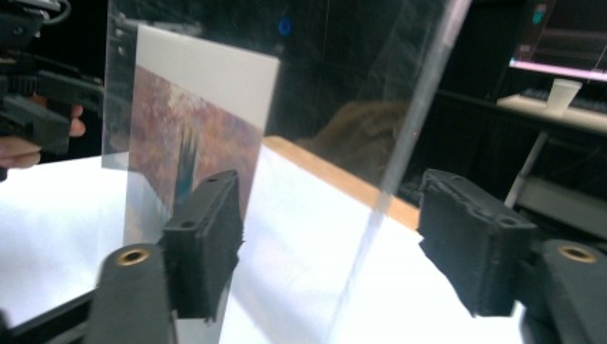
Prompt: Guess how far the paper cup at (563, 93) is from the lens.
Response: 100.6 centimeters.

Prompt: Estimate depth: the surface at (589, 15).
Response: 117.1 centimeters.

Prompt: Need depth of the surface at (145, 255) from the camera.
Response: 6.4 centimeters.

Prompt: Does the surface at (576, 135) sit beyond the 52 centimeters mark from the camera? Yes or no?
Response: Yes.

